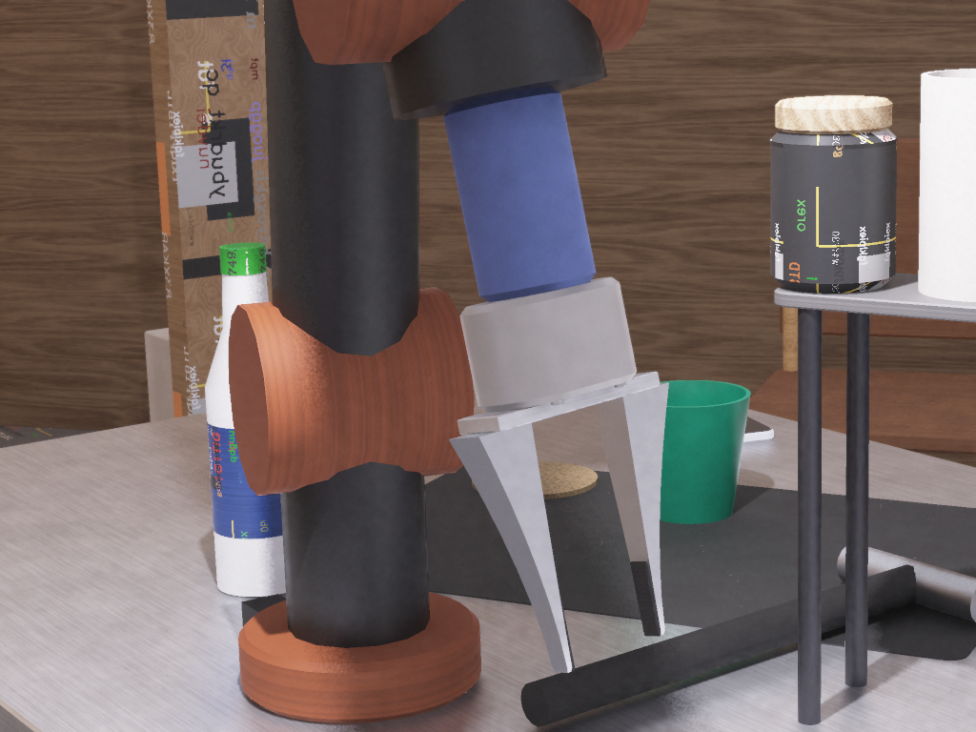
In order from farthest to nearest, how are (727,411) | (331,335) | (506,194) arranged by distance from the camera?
(727,411) → (331,335) → (506,194)

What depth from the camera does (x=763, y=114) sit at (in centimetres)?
437.6

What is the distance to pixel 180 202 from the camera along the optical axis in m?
2.901

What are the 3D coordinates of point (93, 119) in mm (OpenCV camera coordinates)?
(-963, -602, 4909)

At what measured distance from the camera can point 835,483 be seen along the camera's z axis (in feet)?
5.134

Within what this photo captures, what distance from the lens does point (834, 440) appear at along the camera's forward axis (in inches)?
66.73

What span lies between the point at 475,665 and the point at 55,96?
4.002m

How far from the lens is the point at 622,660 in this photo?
1.128 meters

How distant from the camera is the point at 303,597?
1142 millimetres

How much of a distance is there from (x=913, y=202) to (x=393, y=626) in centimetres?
230.4

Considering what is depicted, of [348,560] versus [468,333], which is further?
[348,560]

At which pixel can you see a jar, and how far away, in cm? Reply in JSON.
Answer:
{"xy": [833, 193], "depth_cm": 102.6}

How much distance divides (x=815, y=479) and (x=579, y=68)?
1.299 feet

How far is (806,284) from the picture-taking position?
3.419ft

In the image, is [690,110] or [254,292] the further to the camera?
[690,110]

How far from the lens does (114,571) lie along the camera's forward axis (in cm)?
140.4

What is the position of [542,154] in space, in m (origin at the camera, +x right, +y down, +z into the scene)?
(0.020, -0.078, 0.747)

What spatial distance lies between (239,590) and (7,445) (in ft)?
12.381
